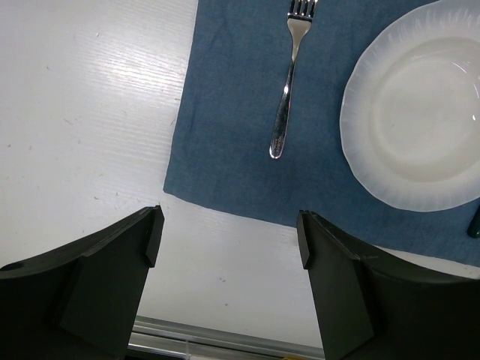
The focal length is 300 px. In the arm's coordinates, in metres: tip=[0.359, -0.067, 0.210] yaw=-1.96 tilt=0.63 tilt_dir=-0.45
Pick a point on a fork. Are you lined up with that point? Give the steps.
Fork: pixel (301, 14)
Where the gripper would land, going straight down: (227, 154)
Error right in the picture ≈ 0.074 m
Error up in the picture ≈ 0.144 m
Picture right, in the arm's axes = (cos(yaw), sin(yaw)) = (cos(-1.96), sin(-1.96)) = (-0.379, -0.925)
Picture up, in the arm's axes = (-sin(yaw), cos(yaw)) = (0.925, -0.379)
Move = error right × picture right + error up × picture up = 0.074 × (-0.379, -0.925) + 0.144 × (0.925, -0.379) = (0.105, -0.123) m
New position = tip + move = (0.359, -0.067) + (0.105, -0.123) = (0.464, -0.190) m
Distance to move = √(0.105² + (-0.123)²) = 0.162 m
Lined up (within 0.02 m)? 0.162 ≥ 0.02, so no
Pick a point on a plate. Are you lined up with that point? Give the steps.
Plate: pixel (410, 112)
Where the gripper would land, going straight down: (227, 154)
Error right in the picture ≈ 0.202 m
Error up in the picture ≈ 0.048 m
Picture right, in the arm's axes = (cos(yaw), sin(yaw)) = (cos(-1.96), sin(-1.96)) = (-0.379, -0.925)
Picture up, in the arm's axes = (-sin(yaw), cos(yaw)) = (0.925, -0.379)
Move = error right × picture right + error up × picture up = 0.202 × (-0.379, -0.925) + 0.048 × (0.925, -0.379) = (-0.032, -0.205) m
New position = tip + move = (0.359, -0.067) + (-0.032, -0.205) = (0.327, -0.272) m
Distance to move = √((-0.032)² + (-0.205)²) = 0.207 m
Lined up (within 0.02 m)? 0.207 ≥ 0.02, so no
